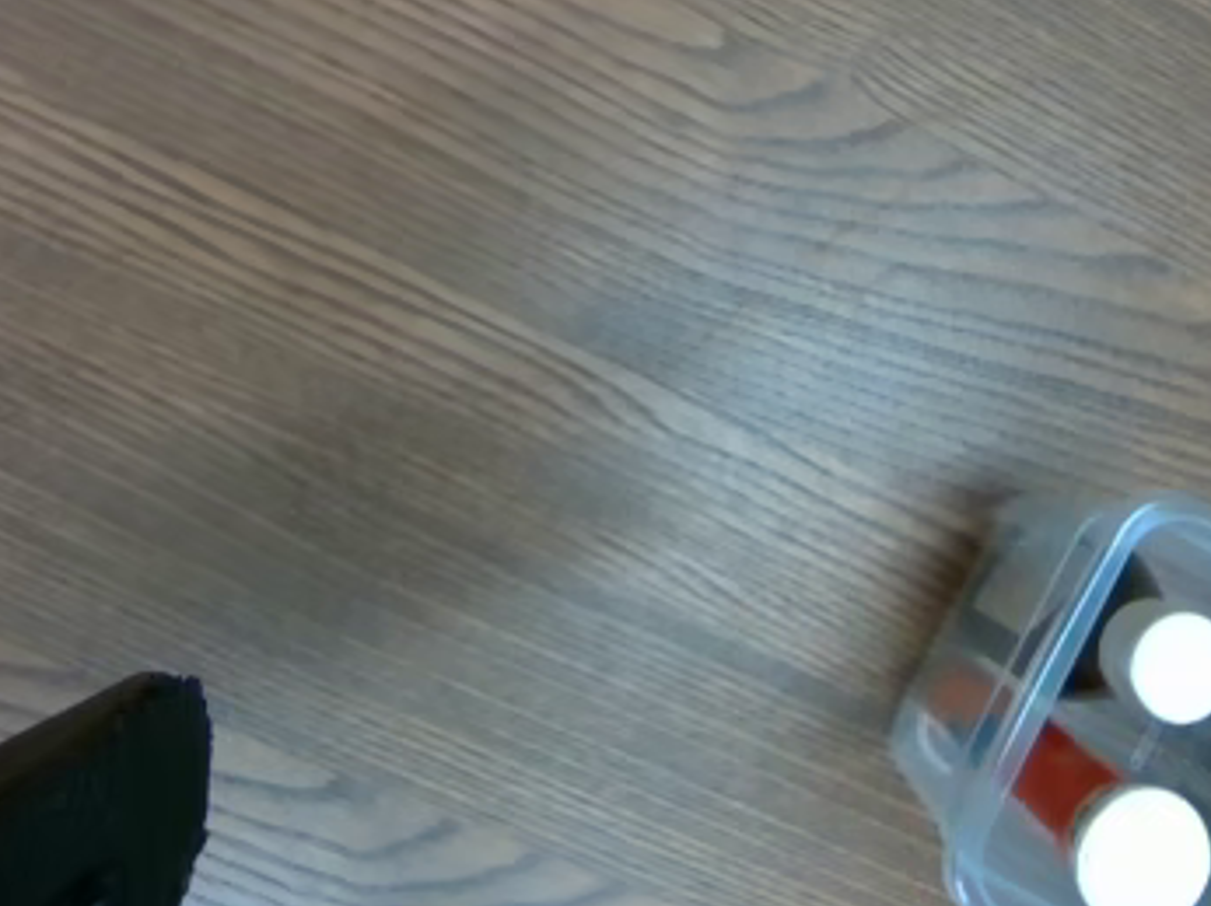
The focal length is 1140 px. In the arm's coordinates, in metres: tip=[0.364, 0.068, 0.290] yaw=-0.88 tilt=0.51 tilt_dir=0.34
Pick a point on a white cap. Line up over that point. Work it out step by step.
White cap: at (1139, 841)
Going straight down, the gripper lands at: (575, 456)
Offset right in the image ~ 0.129 m
Offset up in the image ~ -0.082 m
Image right, in the arm's axes = (cos(yaw), sin(yaw)) = (cos(-0.88), sin(-0.88)) = (0.637, -0.771)
Image up, in the arm's axes = (-sin(yaw), cos(yaw)) = (0.771, 0.637)
Move = offset right * image right + offset up * image up = 0.129 * (0.637, -0.771) + (-0.082) * (0.771, 0.637) = (0.019, -0.152) m
Target = tip + move = (0.364, 0.068) + (0.019, -0.152) = (0.383, -0.084) m
Length of the move = sqrt(0.019**2 + (-0.152)**2) = 0.153 m
Lined up before moving (within 0.02 m)? 0.153 >= 0.02, so no
